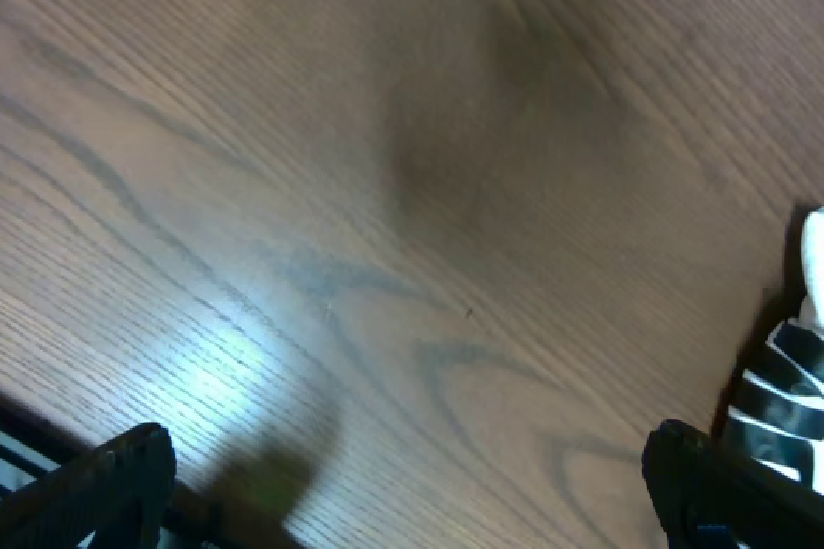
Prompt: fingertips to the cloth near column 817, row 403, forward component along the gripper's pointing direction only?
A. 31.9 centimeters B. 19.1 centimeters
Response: B. 19.1 centimeters

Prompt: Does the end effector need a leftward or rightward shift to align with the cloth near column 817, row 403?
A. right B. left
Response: A. right

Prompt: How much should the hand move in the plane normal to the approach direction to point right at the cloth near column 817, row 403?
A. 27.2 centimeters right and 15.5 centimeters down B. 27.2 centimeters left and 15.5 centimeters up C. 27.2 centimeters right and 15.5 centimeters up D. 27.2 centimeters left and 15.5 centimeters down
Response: A. 27.2 centimeters right and 15.5 centimeters down

